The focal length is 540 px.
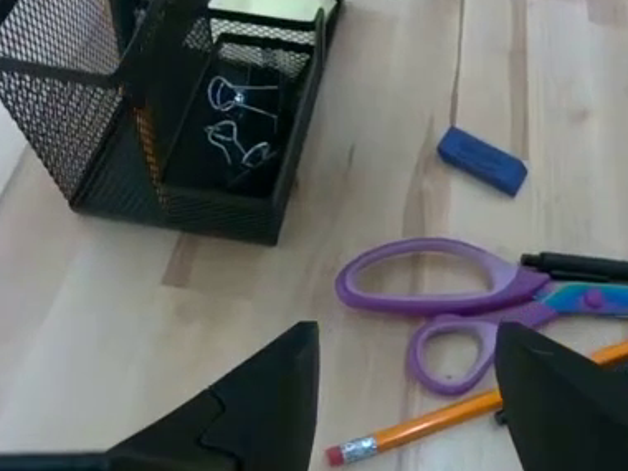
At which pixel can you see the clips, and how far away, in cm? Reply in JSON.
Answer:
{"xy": [238, 98], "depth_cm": 28.6}

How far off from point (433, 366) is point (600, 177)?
146mm

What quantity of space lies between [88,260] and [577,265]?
0.230m

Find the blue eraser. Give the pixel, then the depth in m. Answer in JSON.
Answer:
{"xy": [481, 161], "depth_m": 0.280}

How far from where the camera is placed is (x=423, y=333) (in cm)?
23.0

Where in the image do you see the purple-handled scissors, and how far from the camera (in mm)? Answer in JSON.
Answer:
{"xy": [465, 286], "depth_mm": 245}

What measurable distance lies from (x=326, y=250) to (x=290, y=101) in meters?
0.088

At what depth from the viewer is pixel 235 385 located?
76mm

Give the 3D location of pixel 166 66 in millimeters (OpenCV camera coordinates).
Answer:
(-66, -76, 252)

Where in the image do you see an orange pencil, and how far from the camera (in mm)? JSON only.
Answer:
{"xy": [463, 417], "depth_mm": 212}

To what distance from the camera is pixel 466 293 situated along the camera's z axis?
9.52 inches

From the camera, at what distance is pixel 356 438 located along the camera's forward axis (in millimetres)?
213

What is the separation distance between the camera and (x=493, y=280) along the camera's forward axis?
242 millimetres

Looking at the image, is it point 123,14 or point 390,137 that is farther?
point 390,137

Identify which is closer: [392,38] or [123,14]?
[123,14]

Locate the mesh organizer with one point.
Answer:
(151, 99)

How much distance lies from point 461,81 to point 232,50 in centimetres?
13.6

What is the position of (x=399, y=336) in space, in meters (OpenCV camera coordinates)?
(0.038, 0.045, 0.235)

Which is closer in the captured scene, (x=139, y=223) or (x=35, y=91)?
(x=35, y=91)

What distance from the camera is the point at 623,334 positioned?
0.233 meters

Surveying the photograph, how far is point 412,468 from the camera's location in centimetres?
20.6

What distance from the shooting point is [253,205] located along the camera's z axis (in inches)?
9.36
